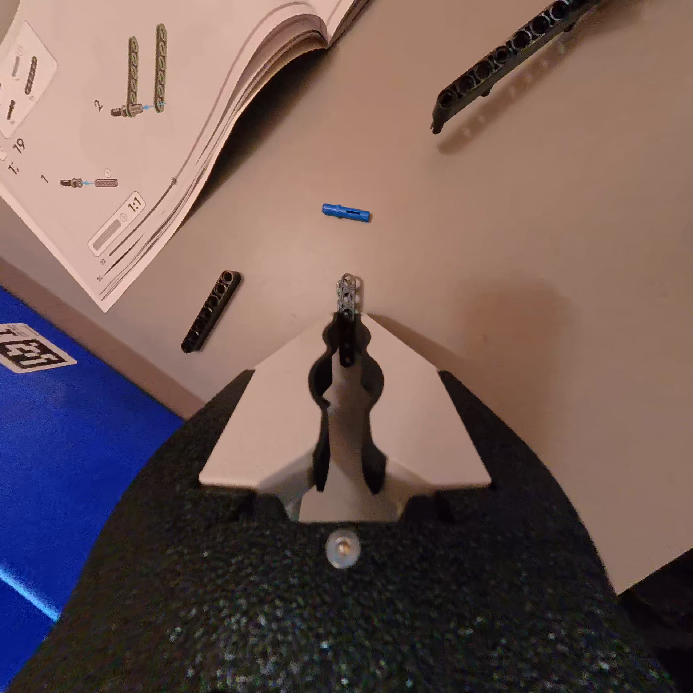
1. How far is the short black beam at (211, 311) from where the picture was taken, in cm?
16.3
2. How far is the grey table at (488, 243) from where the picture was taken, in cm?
14.3
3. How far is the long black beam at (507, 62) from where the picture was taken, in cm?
10.7
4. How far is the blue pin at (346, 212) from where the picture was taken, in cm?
14.6
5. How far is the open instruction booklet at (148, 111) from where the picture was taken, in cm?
14.7
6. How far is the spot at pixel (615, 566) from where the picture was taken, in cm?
16.1
